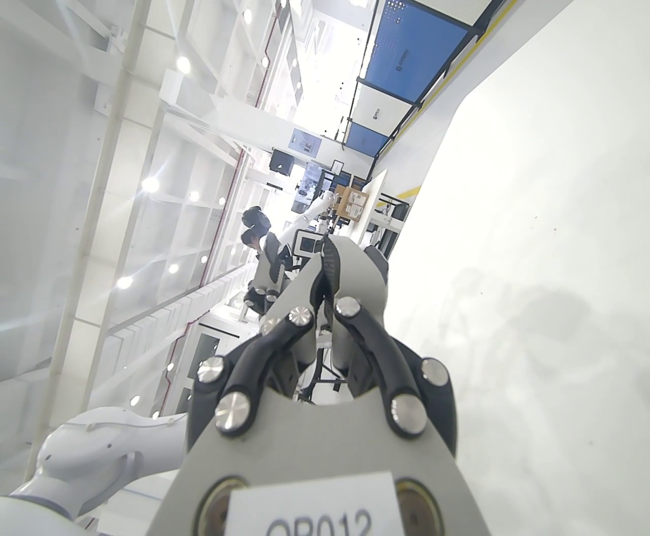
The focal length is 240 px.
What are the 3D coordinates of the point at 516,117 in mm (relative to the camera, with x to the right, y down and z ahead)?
(259, -194, 319)

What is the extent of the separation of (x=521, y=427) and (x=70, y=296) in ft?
12.796

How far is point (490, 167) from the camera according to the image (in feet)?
1.097

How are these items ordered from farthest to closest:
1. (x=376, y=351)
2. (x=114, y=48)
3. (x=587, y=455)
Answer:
(x=114, y=48), (x=587, y=455), (x=376, y=351)

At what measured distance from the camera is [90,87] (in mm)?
2294

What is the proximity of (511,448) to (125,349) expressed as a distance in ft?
15.692

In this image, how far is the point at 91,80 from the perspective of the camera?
7.499 feet

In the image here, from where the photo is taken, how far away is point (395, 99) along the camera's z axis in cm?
331.9

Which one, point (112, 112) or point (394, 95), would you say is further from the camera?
point (394, 95)

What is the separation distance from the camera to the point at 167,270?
4.136 metres

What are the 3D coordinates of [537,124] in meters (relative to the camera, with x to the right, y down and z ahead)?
(0.251, -0.160, 0.277)

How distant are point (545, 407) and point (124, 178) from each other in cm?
357.3

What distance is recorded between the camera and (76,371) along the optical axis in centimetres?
270.4

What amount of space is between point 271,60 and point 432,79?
377.4 cm

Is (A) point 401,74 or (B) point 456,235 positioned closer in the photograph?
(B) point 456,235

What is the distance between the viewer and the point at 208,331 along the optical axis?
529.8 centimetres

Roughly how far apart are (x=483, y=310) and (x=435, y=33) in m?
3.164

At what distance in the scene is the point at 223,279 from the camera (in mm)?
5383

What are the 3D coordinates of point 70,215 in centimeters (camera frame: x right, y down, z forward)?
(-282.5, -44.5, 242.8)

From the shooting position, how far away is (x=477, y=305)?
0.870 ft

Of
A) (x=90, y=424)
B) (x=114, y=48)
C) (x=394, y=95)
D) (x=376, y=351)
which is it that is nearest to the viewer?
(x=376, y=351)

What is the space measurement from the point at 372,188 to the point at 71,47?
10.258 ft

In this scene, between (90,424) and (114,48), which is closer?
(90,424)
